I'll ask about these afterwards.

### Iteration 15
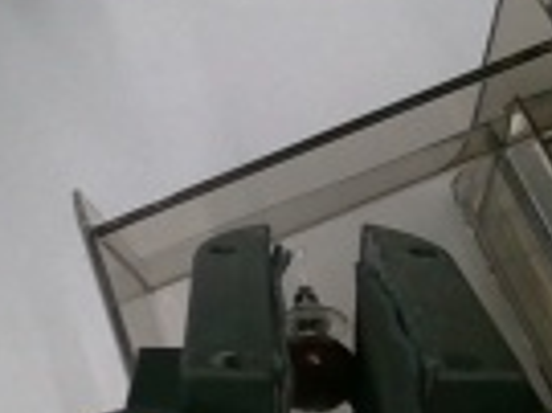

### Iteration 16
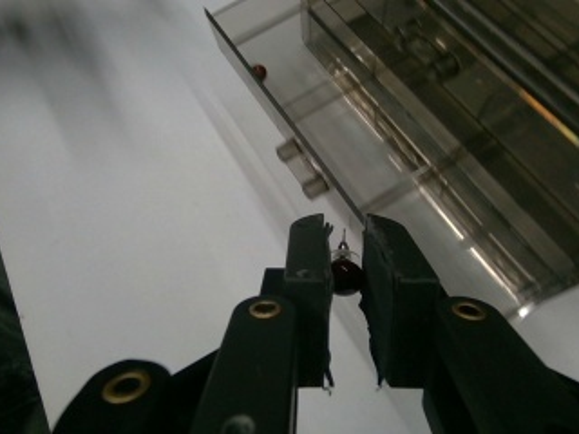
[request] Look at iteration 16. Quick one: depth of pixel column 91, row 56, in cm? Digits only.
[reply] 31.2
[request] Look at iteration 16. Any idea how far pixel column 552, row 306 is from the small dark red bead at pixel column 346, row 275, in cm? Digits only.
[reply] 18.3
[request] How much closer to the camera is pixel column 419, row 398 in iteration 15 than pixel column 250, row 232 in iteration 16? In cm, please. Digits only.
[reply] 16.6
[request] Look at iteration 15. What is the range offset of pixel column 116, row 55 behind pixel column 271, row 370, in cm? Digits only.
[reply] 14.0
